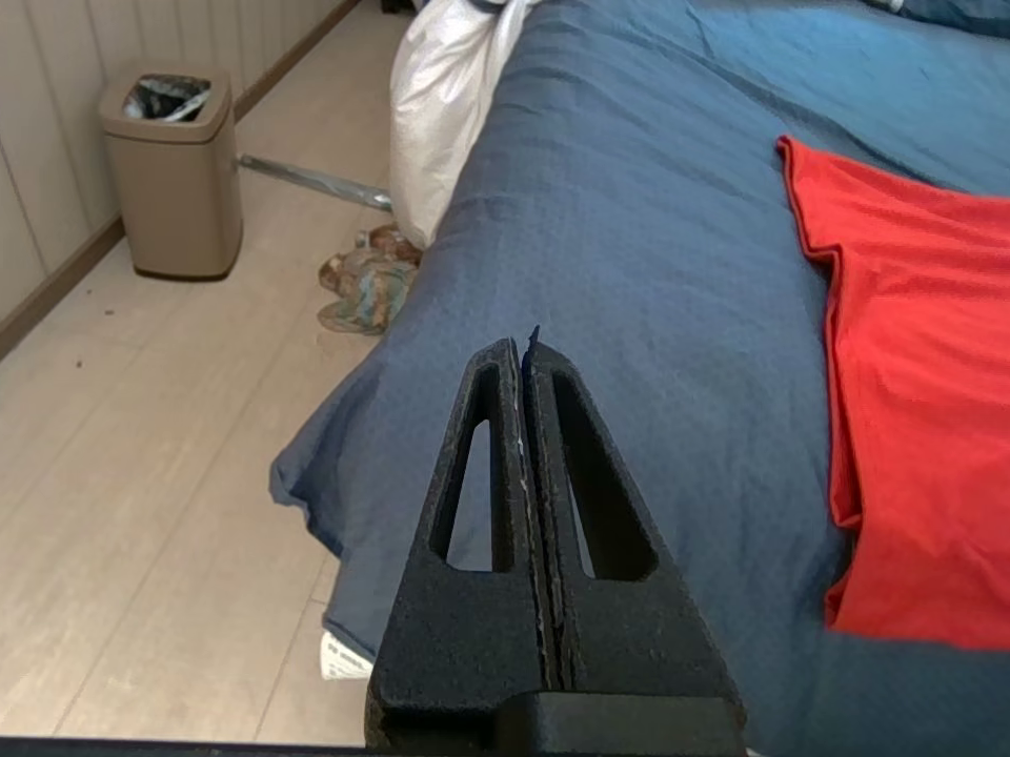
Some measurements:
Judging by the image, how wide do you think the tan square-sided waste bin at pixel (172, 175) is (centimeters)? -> 18 cm, roughly.
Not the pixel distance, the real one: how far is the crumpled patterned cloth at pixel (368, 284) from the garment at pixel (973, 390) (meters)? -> I get 0.88 m.
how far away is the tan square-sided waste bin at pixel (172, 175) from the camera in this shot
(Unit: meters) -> 0.99 m, roughly.
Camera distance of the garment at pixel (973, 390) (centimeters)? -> Maybe 37 cm.
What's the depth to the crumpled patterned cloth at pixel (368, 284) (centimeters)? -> It's about 112 cm away.
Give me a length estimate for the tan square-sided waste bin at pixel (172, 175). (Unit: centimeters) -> Looks like 32 cm.
